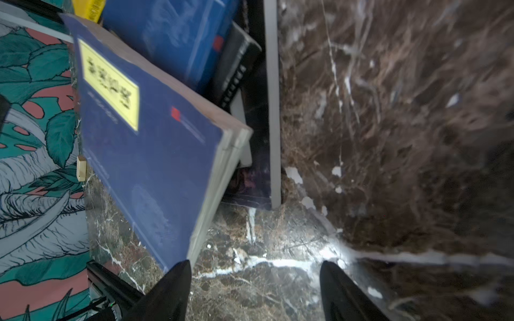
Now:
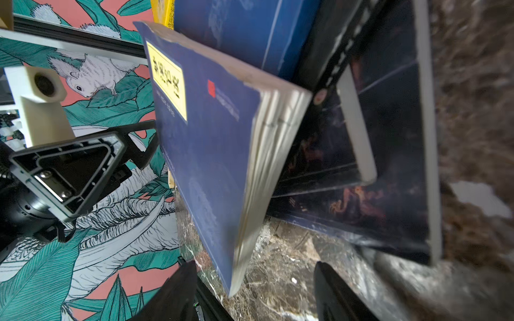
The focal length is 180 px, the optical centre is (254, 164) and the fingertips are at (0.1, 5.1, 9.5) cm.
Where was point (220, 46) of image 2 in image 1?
[152, 58]
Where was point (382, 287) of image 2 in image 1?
[258, 233]
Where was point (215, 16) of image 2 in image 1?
[149, 35]
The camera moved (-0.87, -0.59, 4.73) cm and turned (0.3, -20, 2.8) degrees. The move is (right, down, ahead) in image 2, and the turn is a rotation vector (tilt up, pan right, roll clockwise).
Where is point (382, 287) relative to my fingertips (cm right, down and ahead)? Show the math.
Match in image 1: (258, 233)
Lens distortion: small
Corrected for the turn = (258, 233) rotated by (-0.3, 20, -2.8) degrees = (328, 237)
Parallax in x = 328 - 382 = -54 px
Pixels from centre = 328 - 254 = 74 px
Depth = (focal length × move right - pixels from centre × move ahead) / parallax = (180 × (-0.87) - 74 × 4.73) / (-54) = (-156.6 - 350.02) / (-54) = -506.62 / (-54) = 9.4 cm
Right of the camera ≈ 6.7 cm
Down from the camera ≈ 6.0 cm
From the fingertips = (right, down, depth) - fingertips = (6.7, 6.0, 9.4) - (0.1, 5.1, 9.5) = (6.6, 0.9, -0.1) cm
Between the fingers? no
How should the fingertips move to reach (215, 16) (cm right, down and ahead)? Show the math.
Match in image 1: (149, 35)
Lens distortion: small
Corrected for the turn = (149, 35) rotated by (-0.3, 20, -2.8) degrees = (217, 56)
Parallax in y = 56 - 16 = 40 px
Pixels from centre = 56 - 164 = -108 px
Depth = (focal length × move down - pixels from centre × move ahead) / parallax = (180 × (-0.59) - (-108) × 4.73) / 40 = (-106.2 - (-510.84)) / 40 = 404.64 / 40 = 10.1 cm
Right of the camera ≈ -2.2 cm
Down from the camera ≈ -7.8 cm
From the fingertips = (right, down, depth) - fingertips = (-2.2, -7.8, 10.1) - (0.1, 5.1, 9.5) = (-2.3, -12.9, 0.6) cm
Between the fingers? no
